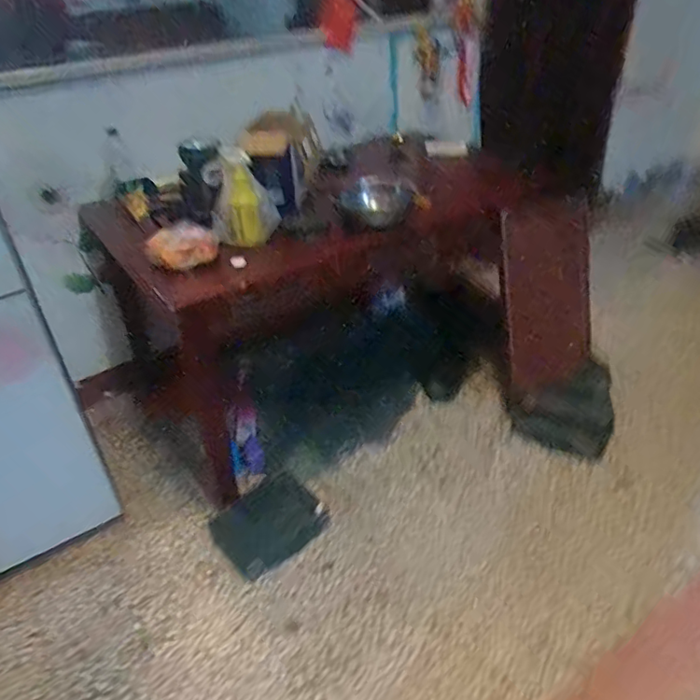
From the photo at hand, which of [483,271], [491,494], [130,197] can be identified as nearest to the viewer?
[130,197]

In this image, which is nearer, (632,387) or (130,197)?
(130,197)

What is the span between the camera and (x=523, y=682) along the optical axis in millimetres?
1224

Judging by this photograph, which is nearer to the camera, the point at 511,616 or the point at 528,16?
the point at 511,616

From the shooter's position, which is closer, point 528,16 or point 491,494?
point 491,494

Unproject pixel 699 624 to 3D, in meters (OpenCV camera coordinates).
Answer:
(0.787, 0.619, 1.297)

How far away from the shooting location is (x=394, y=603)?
1396mm

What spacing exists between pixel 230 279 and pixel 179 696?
3.130ft

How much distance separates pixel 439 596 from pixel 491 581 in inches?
5.46

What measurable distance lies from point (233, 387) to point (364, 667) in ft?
2.907

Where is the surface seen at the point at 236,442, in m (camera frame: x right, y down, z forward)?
(-0.342, 0.280, 1.736)

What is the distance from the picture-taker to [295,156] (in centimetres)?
156.4

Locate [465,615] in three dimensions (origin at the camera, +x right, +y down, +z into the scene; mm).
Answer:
(273, 630, 1366)

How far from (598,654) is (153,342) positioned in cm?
137.6

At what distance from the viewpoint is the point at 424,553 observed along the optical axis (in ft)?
4.977

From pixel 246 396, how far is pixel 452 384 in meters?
0.690

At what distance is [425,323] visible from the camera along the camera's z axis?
1937mm

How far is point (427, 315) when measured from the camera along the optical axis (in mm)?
1928

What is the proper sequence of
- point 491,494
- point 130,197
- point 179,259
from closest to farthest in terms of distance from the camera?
point 179,259, point 130,197, point 491,494

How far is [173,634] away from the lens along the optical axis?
1330mm

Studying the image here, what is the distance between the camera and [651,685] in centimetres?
119.9

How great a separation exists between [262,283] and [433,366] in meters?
0.700

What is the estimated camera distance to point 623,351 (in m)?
2.328
